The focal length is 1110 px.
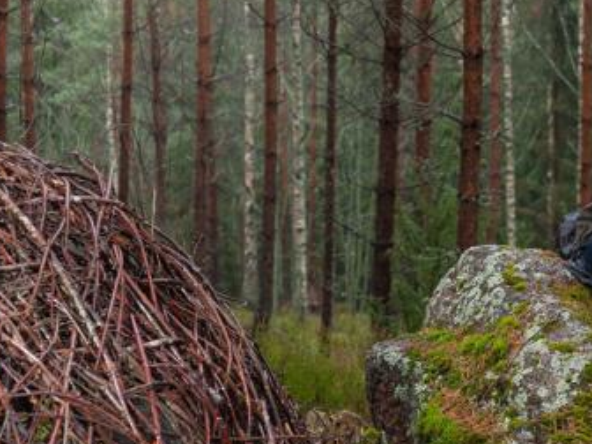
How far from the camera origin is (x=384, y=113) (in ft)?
33.7

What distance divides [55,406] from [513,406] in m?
1.56

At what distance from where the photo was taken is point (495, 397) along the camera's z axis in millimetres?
3830

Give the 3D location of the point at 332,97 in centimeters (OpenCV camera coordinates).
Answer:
(42, -142, 1294)

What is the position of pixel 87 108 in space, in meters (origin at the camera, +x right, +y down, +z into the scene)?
(-5.40, -2.96, 30.55)

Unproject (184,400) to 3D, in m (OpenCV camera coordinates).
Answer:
(-0.32, 0.52, 3.32)

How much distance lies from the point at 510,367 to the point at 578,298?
598mm

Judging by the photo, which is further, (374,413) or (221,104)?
(221,104)

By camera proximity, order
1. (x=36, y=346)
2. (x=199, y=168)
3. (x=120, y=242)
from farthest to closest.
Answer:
(x=199, y=168) > (x=120, y=242) > (x=36, y=346)

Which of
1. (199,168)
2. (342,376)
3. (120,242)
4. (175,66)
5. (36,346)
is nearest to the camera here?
(36,346)

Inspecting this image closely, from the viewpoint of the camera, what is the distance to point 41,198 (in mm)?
3627

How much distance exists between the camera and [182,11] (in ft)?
108

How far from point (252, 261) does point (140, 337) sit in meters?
20.7

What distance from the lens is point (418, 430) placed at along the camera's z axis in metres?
3.99

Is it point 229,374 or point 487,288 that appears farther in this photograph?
point 487,288

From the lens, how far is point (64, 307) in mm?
3261

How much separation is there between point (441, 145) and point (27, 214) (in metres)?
15.5

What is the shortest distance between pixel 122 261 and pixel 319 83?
27.9 m

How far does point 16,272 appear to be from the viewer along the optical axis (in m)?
3.37

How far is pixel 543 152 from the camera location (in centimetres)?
2533

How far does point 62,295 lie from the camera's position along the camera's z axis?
334cm

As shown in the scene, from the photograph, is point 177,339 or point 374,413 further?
point 374,413

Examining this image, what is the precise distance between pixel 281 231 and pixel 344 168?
8.18 ft
